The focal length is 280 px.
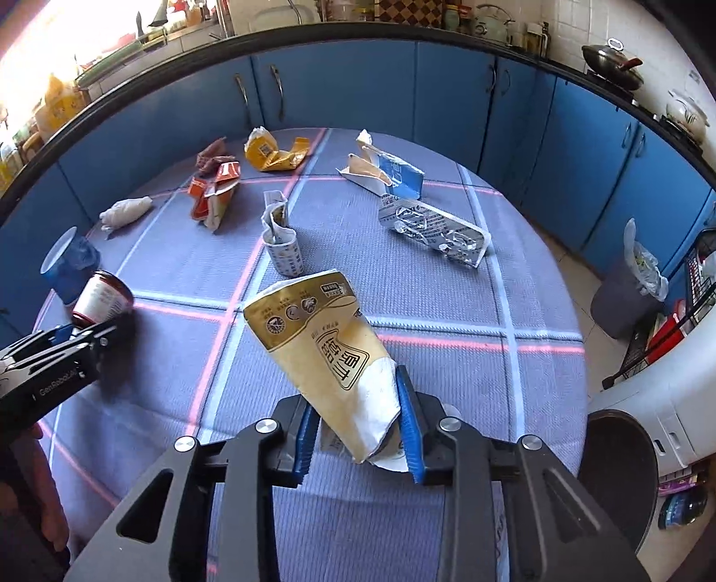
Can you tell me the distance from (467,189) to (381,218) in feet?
0.357

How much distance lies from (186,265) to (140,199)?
0.546 feet

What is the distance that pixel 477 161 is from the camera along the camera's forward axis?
2.746ft

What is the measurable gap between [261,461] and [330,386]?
3.8 centimetres

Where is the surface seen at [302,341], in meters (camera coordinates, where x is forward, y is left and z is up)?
(0.091, 0.019, -0.013)

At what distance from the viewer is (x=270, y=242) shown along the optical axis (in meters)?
0.160

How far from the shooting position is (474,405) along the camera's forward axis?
123 millimetres

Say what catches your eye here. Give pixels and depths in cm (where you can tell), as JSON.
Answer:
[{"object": "crumpled tan paper carton", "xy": [322, 345], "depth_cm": 9.6}, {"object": "foil blister pack", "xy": [434, 228], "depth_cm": 16.2}, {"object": "blue checked cloth", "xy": [448, 323], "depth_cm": 15.1}, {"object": "small carton", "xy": [282, 242], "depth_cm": 16.3}, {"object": "bag", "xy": [651, 282]}, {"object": "white appliance", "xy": [649, 430]}]

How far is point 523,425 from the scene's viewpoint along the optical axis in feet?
0.374

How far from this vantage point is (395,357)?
141 millimetres

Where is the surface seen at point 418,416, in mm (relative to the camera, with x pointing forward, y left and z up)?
(83, -20, -37)

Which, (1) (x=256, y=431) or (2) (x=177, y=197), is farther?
(2) (x=177, y=197)

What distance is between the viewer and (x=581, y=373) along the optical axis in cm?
12.4

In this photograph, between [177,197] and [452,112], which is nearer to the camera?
[177,197]

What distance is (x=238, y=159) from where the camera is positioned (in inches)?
11.62

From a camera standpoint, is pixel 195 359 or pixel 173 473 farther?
pixel 195 359

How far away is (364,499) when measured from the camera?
0.332 feet

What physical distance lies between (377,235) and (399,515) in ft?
0.574
